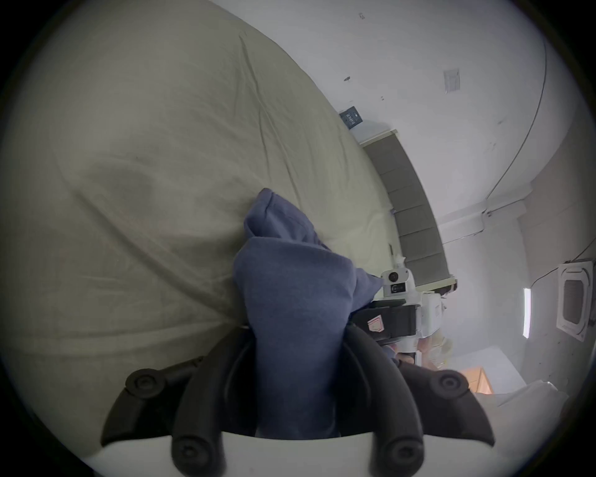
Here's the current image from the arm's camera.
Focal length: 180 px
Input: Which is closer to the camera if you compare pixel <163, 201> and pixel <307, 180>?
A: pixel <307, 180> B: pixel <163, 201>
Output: B
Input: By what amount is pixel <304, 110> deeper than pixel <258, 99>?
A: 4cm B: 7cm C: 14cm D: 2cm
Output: C
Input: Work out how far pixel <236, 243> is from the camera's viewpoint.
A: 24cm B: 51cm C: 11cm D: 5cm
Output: C
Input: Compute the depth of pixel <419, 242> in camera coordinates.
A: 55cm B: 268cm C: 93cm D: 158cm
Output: C
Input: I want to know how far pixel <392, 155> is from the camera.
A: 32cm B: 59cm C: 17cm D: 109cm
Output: D
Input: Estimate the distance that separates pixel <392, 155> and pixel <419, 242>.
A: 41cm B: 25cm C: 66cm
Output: C
